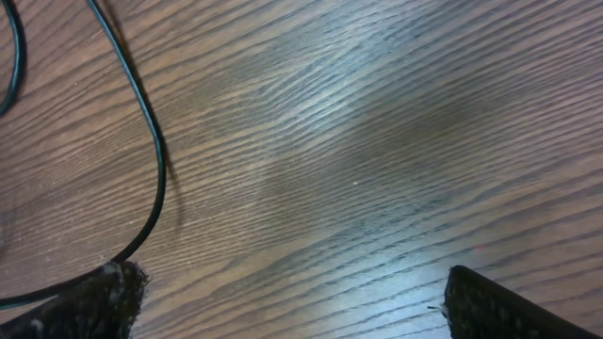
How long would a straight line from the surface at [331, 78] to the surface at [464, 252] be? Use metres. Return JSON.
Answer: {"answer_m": 0.120}
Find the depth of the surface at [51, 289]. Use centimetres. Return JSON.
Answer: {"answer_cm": 24.4}
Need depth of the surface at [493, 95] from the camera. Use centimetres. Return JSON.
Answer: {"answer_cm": 14.8}
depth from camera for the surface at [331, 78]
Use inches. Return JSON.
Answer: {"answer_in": 6.4}
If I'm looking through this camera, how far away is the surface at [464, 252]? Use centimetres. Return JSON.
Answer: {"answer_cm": 16.7}
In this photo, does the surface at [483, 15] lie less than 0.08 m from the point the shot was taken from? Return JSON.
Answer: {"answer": false}
